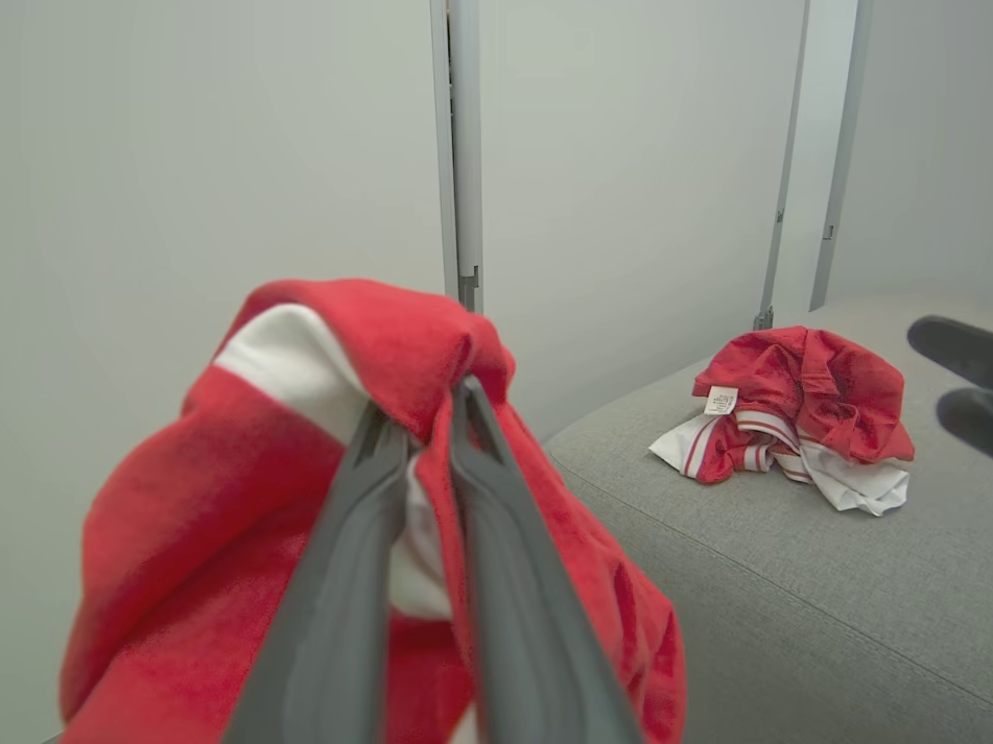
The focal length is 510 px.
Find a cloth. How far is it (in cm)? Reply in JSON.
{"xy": [813, 427], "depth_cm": 42.9}
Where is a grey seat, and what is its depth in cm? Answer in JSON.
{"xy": [902, 627], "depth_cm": 32.6}
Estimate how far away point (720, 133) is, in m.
1.071
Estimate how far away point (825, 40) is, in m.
1.103
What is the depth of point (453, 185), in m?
0.727
